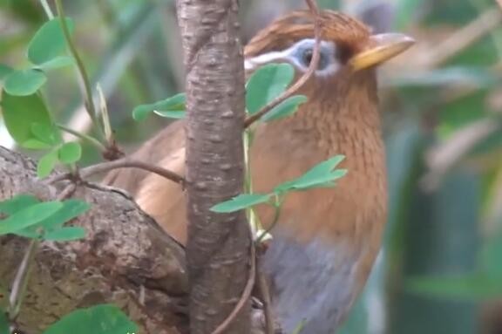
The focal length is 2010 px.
[request] If I'm looking through this camera, how far away is the thin twig at (118, 165)? I need it in inches. Digits only.
[reply] 22.4
